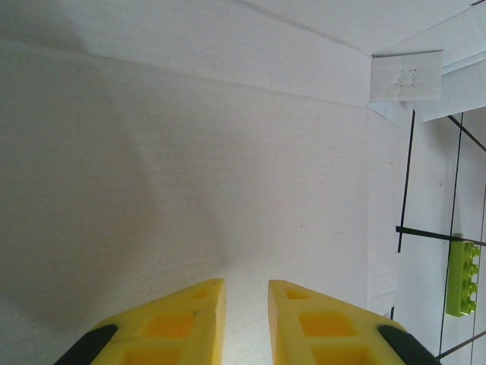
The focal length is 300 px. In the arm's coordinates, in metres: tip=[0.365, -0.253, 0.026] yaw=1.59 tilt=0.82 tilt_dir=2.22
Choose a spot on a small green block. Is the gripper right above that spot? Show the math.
Small green block: at (461, 287)
Where the gripper would land: (215, 280)
Offset right in the image ≈ 0.247 m
Offset up in the image ≈ -0.055 m
Image right, in the arm's axes = (cos(yaw), sin(yaw)) = (cos(1.59), sin(1.59)) = (-0.019, 1.000)
Image up, in the arm's axes = (-sin(yaw), cos(yaw)) = (-1.000, -0.019)
Move = offset right · image right + offset up · image up = 0.247 · (-0.019, 1.000) + (-0.055) · (-1.000, -0.019) = (0.050, 0.248) m
Target = tip + move = (0.365, -0.253) + (0.050, 0.248) = (0.415, -0.005) m
Length of the move = √(0.050² + 0.248²) = 0.253 m
Lined up (within 0.02 m)? 0.253 ≥ 0.02, so no
